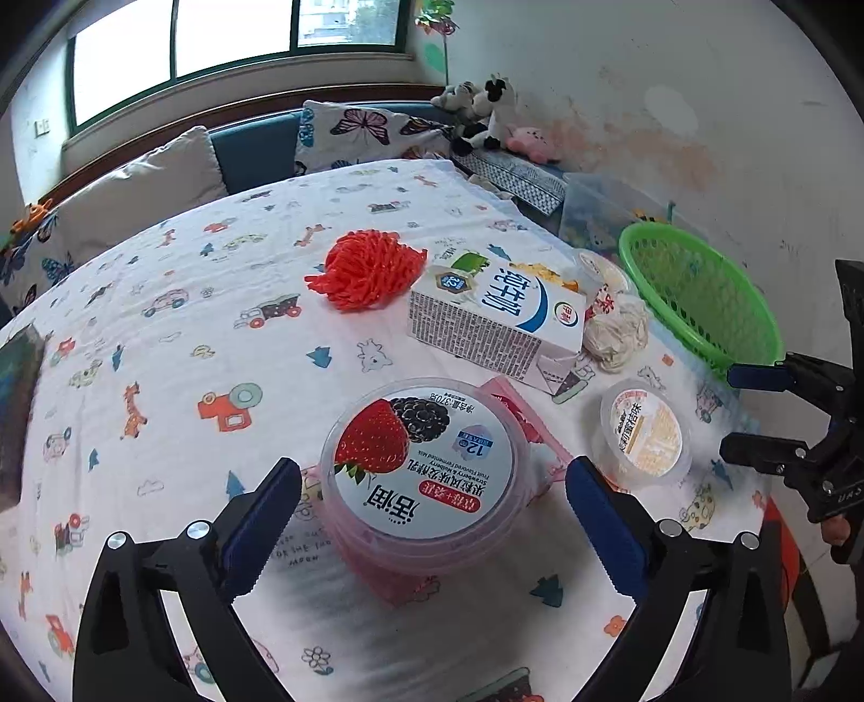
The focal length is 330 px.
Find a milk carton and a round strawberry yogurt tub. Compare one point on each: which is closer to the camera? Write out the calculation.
Milk carton: at (502, 315), depth ≈ 18.5 cm
Round strawberry yogurt tub: at (424, 481), depth ≈ 12.4 cm
Comparison: 12.4 < 18.5
Answer: round strawberry yogurt tub
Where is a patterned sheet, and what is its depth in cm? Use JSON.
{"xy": [196, 364], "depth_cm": 19.2}
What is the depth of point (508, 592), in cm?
12.8
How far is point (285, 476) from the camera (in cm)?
9.8
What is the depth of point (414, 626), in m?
0.115
